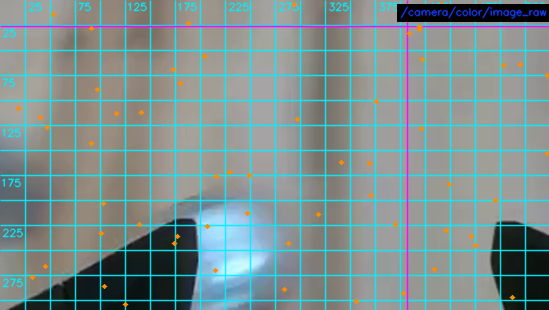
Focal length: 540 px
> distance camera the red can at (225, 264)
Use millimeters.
around 215 mm
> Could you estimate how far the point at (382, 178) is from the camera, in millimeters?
around 312 mm
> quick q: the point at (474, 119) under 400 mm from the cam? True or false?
true
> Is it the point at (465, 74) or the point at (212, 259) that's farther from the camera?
the point at (465, 74)
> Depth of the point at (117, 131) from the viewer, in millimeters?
around 371 mm
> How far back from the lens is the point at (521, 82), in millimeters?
around 334 mm
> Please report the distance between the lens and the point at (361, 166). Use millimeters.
around 314 mm
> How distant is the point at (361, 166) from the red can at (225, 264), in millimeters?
around 127 mm
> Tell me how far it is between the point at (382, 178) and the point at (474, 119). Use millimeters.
around 71 mm
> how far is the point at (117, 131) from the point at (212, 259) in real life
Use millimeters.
around 184 mm
